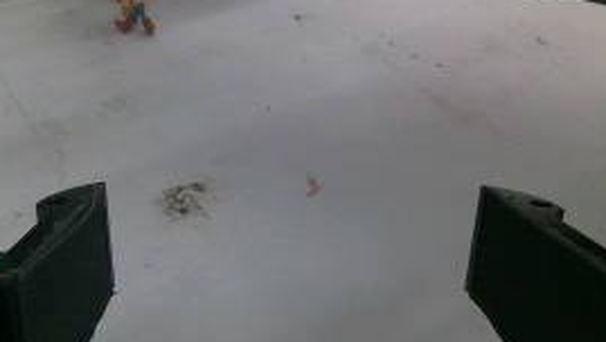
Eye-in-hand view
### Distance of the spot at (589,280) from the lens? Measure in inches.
3.0 inches

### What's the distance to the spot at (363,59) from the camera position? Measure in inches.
11.6 inches

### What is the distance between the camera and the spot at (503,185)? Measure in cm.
23.1 centimeters

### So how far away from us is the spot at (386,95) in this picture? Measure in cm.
27.0 centimeters

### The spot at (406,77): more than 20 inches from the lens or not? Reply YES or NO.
NO

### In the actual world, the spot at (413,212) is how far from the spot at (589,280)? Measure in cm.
13.6 centimeters

